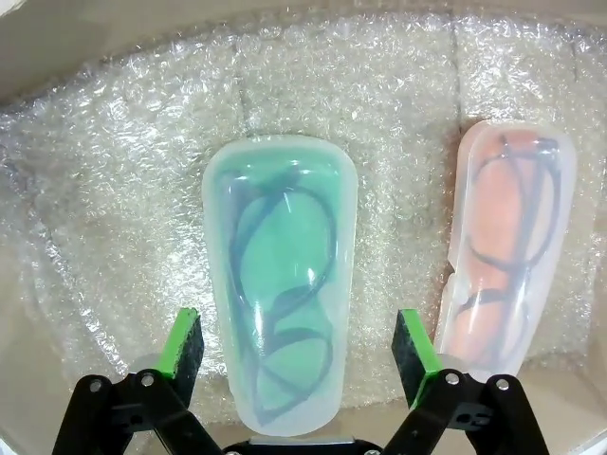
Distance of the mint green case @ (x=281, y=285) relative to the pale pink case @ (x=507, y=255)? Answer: ~11 centimeters.
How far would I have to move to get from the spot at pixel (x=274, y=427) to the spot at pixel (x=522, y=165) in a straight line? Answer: ~20 centimeters.
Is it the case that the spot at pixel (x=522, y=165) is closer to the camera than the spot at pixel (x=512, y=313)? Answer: Yes.
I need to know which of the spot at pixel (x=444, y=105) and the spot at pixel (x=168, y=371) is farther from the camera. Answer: The spot at pixel (x=444, y=105).
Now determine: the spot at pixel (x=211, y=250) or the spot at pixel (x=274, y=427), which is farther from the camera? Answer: The spot at pixel (x=274, y=427).
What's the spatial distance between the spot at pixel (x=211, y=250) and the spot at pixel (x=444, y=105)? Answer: ~13 centimeters.
